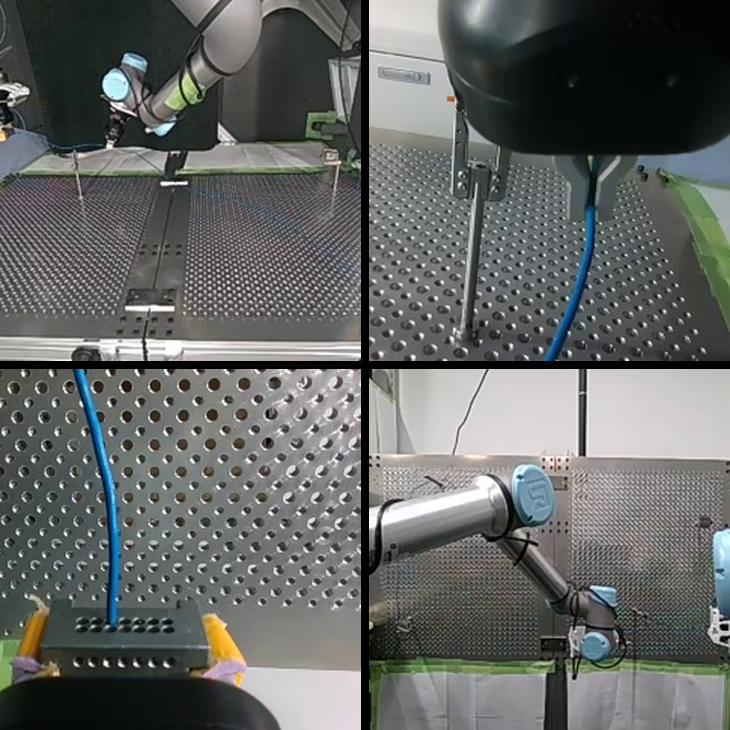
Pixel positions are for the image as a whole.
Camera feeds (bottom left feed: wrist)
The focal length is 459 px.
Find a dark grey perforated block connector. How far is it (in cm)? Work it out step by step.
Pixel: (123, 646)
Endpoints: (43, 637), (206, 641)
Size in the image = √((206 − 43)² + (641 − 637)²) = 163 px
Real size ≈ 4.0 cm
Distance from the camera = focal length × real size / size in the image = 459 × 4.0 / 163 = 11.3 cm
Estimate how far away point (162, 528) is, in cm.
36.5
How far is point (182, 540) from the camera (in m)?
0.368
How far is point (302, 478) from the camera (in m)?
0.338
